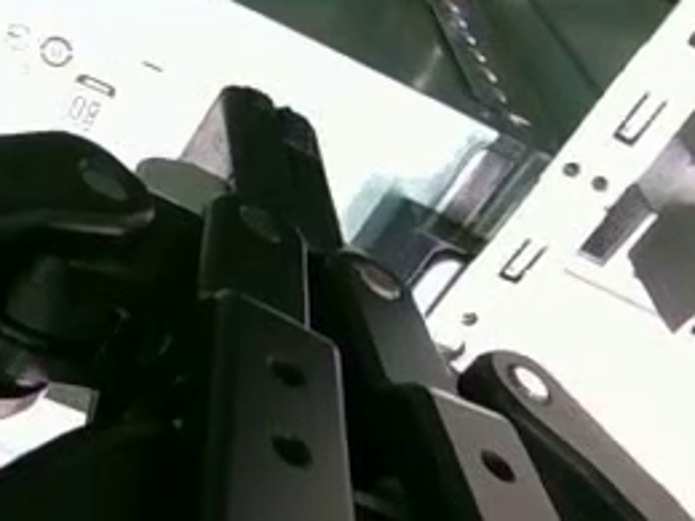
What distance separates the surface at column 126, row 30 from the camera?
20.7 centimeters.
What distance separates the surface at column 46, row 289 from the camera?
10.7 centimeters.
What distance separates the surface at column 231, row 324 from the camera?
9.6 centimeters.
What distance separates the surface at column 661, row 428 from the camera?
50.5 centimeters.
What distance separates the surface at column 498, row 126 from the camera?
23.1 centimeters.
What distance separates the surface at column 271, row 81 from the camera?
21.7 centimeters.
